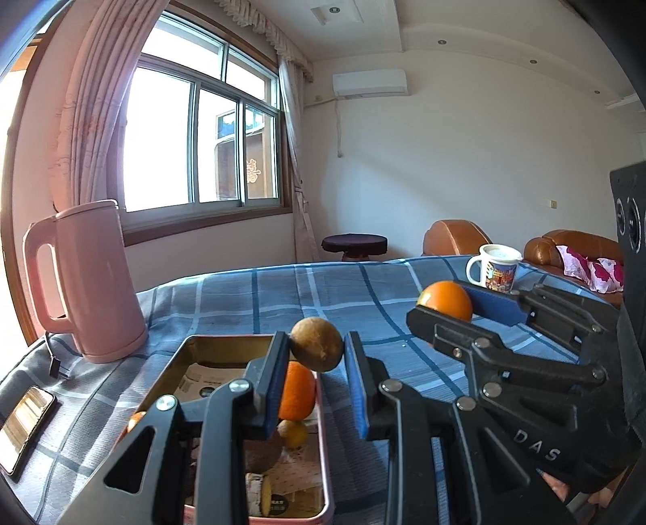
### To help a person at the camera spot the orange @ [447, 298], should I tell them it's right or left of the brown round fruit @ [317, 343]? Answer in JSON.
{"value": "right"}

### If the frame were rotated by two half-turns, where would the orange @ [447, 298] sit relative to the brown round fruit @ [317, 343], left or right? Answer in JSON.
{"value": "right"}

